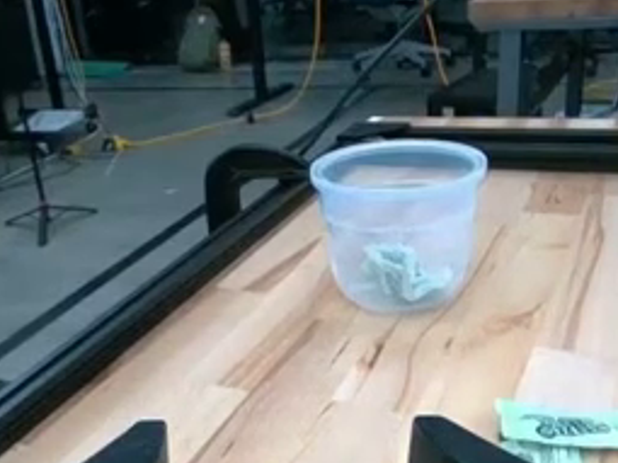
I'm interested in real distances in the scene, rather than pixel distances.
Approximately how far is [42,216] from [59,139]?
2.986 feet

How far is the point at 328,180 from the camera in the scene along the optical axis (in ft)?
1.653

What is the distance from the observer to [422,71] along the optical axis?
3969 mm

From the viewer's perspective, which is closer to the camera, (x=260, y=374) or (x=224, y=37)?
(x=260, y=374)

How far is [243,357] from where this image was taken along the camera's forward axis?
1.481ft

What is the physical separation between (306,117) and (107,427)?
11.779ft

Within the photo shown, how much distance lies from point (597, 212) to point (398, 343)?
251 mm

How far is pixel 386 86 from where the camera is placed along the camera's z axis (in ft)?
12.907

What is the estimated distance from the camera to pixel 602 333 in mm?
455

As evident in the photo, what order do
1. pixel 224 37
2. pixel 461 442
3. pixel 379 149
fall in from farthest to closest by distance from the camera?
pixel 224 37 > pixel 379 149 > pixel 461 442

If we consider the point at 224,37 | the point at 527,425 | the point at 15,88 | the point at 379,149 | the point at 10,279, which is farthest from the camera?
the point at 224,37

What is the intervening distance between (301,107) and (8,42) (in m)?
1.611

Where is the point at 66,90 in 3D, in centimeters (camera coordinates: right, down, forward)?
(-141.4, -81.3, 454.9)

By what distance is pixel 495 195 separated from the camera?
68.3cm

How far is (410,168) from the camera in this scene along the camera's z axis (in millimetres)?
533

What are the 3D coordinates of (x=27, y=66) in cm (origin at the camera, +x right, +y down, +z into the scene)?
(-156.6, -91.2, 433.4)

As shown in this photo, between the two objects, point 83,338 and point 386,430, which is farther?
point 83,338

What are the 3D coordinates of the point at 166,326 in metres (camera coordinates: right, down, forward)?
(-0.092, 0.061, 0.495)

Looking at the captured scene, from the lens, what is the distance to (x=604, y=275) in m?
0.526

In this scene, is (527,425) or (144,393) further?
(144,393)

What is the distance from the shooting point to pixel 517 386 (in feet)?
1.340

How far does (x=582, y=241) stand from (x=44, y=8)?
419.1 cm

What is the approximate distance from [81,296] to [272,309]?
208.9 centimetres
